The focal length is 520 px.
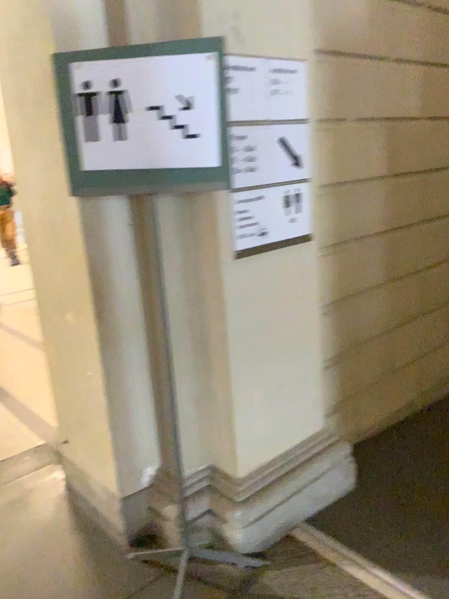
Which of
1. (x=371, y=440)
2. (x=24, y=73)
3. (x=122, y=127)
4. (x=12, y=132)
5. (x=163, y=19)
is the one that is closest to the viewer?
(x=122, y=127)

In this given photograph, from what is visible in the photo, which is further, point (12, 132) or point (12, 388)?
point (12, 388)

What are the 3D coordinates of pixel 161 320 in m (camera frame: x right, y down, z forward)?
(-0.22, 0.07, 1.82)

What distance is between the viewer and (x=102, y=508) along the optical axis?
228 cm

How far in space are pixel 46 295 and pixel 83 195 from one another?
708 millimetres

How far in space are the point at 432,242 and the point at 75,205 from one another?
220 centimetres

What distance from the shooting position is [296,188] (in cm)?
202

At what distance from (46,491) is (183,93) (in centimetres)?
200

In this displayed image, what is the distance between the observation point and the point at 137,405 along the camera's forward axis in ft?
6.83

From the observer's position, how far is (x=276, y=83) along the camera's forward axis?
1.87m

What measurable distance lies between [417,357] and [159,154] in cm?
232

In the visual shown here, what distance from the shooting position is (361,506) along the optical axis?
2.27 metres

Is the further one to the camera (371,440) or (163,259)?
(371,440)

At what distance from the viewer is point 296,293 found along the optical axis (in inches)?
83.2

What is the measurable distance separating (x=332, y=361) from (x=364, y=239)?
0.64 meters

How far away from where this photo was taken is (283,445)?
7.27 ft

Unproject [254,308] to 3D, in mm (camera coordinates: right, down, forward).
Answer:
(113, 33, 1967)

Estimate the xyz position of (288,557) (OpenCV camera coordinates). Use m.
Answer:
(0.25, 0.99, 2.01)

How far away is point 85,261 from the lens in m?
1.86

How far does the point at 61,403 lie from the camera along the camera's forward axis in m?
2.31

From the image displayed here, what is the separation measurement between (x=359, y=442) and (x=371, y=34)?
6.81ft

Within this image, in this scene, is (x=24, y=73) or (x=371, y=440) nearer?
(x=24, y=73)

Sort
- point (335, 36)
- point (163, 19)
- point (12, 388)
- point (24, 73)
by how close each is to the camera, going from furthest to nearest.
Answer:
point (12, 388) > point (335, 36) > point (24, 73) > point (163, 19)
